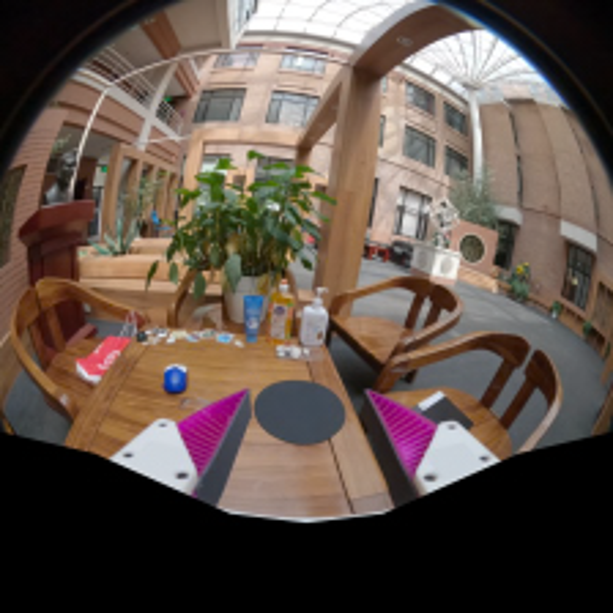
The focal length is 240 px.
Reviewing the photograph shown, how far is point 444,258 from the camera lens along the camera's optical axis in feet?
16.626

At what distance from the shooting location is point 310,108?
576.3 centimetres

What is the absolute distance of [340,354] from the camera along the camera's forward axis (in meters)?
1.919

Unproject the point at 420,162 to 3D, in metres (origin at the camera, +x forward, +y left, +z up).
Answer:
(6.504, -3.922, 4.953)

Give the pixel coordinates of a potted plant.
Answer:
(247, 214)

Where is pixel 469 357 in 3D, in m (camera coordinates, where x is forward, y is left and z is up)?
(2.058, -1.716, -0.543)

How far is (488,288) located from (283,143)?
6.968 meters

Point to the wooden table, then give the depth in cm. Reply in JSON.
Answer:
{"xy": [165, 392], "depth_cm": 47.9}

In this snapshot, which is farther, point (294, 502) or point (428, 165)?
point (428, 165)

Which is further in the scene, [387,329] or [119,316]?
[387,329]

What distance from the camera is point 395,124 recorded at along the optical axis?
5.894 metres

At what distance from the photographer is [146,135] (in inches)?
153.26

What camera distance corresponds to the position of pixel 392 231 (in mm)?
7393

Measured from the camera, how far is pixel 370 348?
3.868 feet

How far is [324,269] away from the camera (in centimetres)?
189.0

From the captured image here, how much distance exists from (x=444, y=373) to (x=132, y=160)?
24.217 feet

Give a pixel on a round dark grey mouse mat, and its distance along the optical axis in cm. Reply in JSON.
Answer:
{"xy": [299, 414], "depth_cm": 50.7}

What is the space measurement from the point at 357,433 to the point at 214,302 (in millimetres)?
1353

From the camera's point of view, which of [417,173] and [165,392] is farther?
[417,173]

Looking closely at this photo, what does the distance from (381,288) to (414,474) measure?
1.610 metres
